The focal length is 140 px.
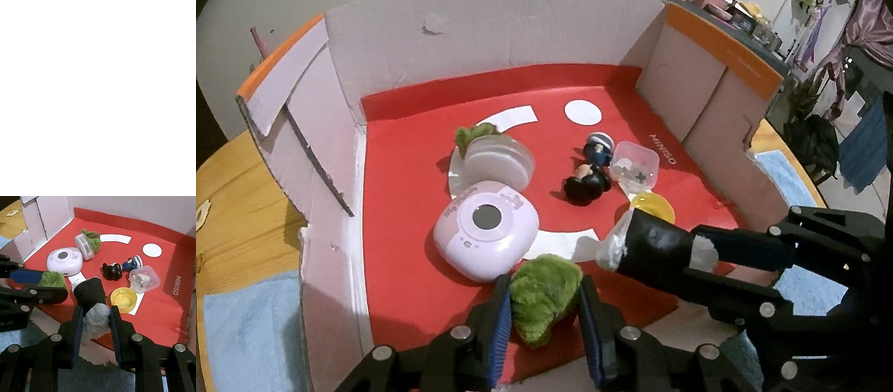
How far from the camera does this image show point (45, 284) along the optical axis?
0.518ft

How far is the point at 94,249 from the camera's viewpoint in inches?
7.66

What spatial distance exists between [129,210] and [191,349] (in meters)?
0.227

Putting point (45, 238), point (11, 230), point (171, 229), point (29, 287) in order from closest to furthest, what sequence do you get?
point (29, 287), point (171, 229), point (45, 238), point (11, 230)

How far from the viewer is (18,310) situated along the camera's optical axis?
91 mm

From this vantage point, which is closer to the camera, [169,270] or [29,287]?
[29,287]

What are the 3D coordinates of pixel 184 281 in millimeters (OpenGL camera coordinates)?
(124, 14, -176)

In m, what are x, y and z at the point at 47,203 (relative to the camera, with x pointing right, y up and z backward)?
(-0.091, 0.159, -0.203)

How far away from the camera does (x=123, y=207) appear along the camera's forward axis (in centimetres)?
21.2

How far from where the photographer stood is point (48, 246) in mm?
236

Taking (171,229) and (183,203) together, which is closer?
(183,203)

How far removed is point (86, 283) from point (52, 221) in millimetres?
179

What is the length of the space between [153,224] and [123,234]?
5.9cm

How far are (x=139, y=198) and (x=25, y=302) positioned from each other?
0.220 metres

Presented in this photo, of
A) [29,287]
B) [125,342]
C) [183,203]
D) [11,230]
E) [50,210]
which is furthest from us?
[11,230]

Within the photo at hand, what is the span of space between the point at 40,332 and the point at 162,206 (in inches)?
9.90

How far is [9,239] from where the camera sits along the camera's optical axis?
0.263 meters

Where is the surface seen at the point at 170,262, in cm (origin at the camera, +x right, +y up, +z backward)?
(11.4, 4.6, -19.7)

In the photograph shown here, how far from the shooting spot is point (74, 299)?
0.570 feet

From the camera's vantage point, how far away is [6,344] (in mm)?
150

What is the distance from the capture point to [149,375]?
0.053 metres

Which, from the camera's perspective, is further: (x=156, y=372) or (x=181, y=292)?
(x=181, y=292)

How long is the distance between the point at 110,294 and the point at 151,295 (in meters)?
0.052
